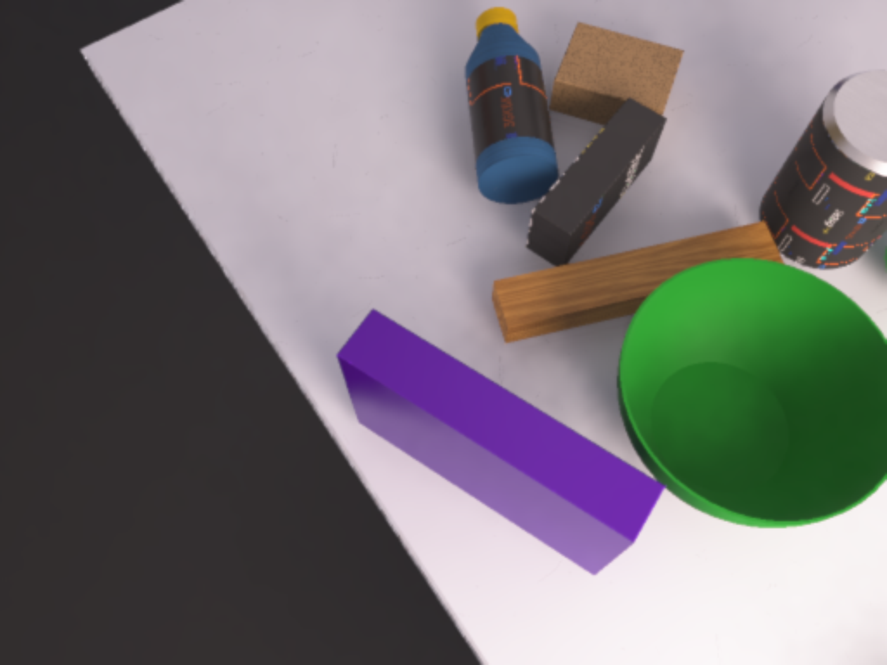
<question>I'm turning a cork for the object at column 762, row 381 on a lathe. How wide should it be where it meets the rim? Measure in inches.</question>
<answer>5.6 inches.</answer>
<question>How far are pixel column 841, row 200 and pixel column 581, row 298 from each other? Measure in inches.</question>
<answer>6.2 inches.</answer>
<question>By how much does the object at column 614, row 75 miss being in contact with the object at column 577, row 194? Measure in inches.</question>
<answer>0.3 inches.</answer>
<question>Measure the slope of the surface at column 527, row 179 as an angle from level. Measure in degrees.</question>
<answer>90°.</answer>
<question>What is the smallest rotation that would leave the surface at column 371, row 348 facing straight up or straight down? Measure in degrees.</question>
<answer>0°.</answer>
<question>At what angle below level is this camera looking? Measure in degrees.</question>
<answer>66°.</answer>
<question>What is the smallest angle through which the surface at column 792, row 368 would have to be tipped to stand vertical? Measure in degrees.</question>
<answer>34°.</answer>
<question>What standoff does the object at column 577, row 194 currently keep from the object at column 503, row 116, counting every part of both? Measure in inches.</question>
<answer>0.2 inches.</answer>
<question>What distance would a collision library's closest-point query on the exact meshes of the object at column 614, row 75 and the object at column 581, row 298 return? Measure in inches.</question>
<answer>3.7 inches.</answer>
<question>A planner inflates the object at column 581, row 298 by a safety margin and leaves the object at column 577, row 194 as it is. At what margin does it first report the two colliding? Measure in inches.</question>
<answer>0.3 inches.</answer>
